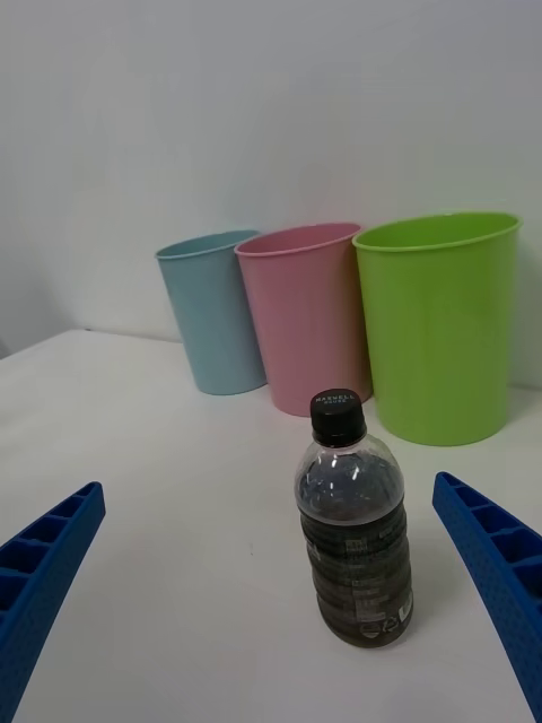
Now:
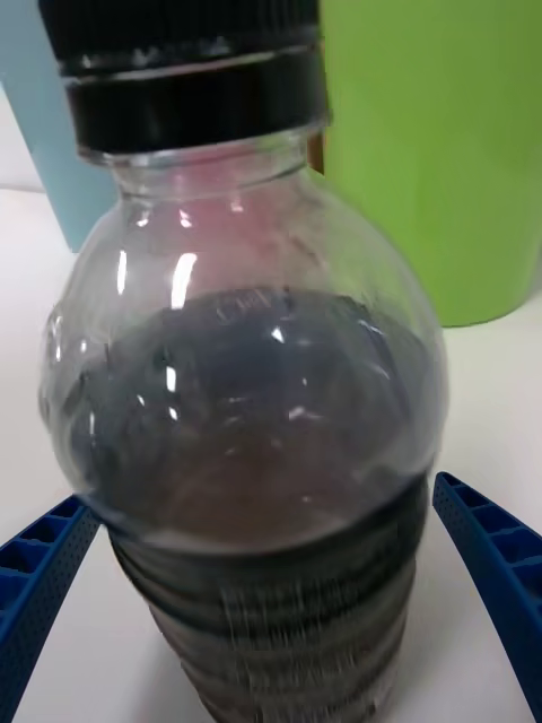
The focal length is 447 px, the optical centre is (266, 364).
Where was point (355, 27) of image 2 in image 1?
[381, 298]
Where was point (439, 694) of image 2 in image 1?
[434, 628]
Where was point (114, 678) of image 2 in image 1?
[285, 623]
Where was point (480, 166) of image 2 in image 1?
[456, 361]
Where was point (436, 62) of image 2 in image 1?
[423, 317]
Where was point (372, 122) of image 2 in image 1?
[394, 339]
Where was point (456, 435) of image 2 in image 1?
hidden
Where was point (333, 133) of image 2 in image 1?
[374, 339]
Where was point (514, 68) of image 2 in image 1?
[463, 319]
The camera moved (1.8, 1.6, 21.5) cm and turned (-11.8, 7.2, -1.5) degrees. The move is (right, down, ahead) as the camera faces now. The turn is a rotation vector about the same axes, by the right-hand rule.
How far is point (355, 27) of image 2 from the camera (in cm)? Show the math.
In image 1: (381, 298)
Lens distortion: too large to triangulate
Depth by eye ≈ 22.4 cm
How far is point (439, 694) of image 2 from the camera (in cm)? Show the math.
In image 1: (434, 628)
Lens distortion: too large to triangulate
Depth by eye ≈ 13.8 cm
